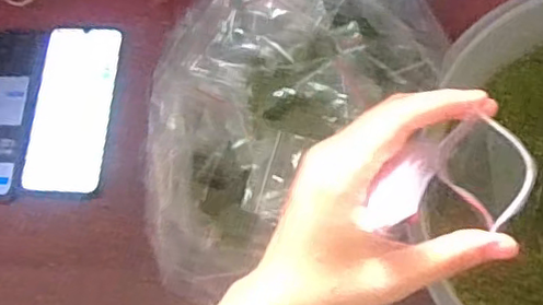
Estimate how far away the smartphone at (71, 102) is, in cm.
65.7
